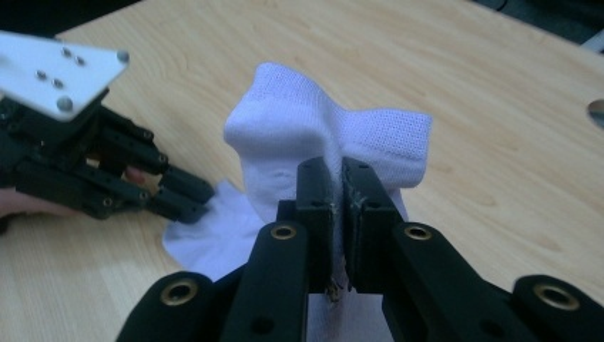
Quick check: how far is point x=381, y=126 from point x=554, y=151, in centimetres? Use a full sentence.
The segment joining point x=381, y=126 and point x=554, y=151 has a length of 25.0 cm.

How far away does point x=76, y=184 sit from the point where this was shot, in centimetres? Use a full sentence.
From where the picture was taken, point x=76, y=184 is about 19.1 cm away.

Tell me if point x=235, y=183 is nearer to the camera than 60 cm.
Yes

